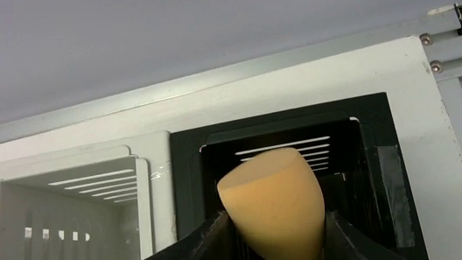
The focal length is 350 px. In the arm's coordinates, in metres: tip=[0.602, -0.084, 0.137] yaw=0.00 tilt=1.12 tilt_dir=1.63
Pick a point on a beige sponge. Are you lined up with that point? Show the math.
Beige sponge: pixel (272, 199)
Spot straight below the gripper: (276, 218)
Offset right in the picture ~ 0.001 m
Offset up in the picture ~ 0.004 m
Picture right, in the arm's axes = (cos(yaw), sin(yaw)) = (cos(0.00), sin(0.00)) = (1.000, 0.000)
Picture up, in the arm's axes = (-sin(yaw), cos(yaw)) = (0.000, 1.000)
Move = offset right * picture right + offset up * picture up = 0.001 * (1.000, 0.000) + 0.004 * (0.000, 1.000) = (0.001, 0.004) m
New position = tip + move = (0.602, -0.084) + (0.001, 0.004) = (0.603, -0.080) m
Distance to move = sqrt(0.001**2 + 0.004**2) = 0.004 m
Lined up (within 0.02 m)? 0.004 < 0.02, so yes
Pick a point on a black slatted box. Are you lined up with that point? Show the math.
Black slatted box: pixel (371, 167)
Spot straight below the gripper: (276, 218)
Offset right in the picture ~ 0.042 m
Offset up in the picture ~ 0.022 m
Picture right, in the arm's axes = (cos(yaw), sin(yaw)) = (cos(0.00), sin(0.00)) = (1.000, 0.000)
Picture up, in the arm's axes = (-sin(yaw), cos(yaw)) = (0.000, 1.000)
Move = offset right * picture right + offset up * picture up = 0.042 * (1.000, 0.000) + 0.022 * (0.000, 1.000) = (0.042, 0.022) m
New position = tip + move = (0.602, -0.084) + (0.042, 0.022) = (0.644, -0.062) m
Distance to move = sqrt(0.042**2 + 0.022**2) = 0.047 m
Lined up (within 0.02 m)? 0.047 >= 0.02, so no
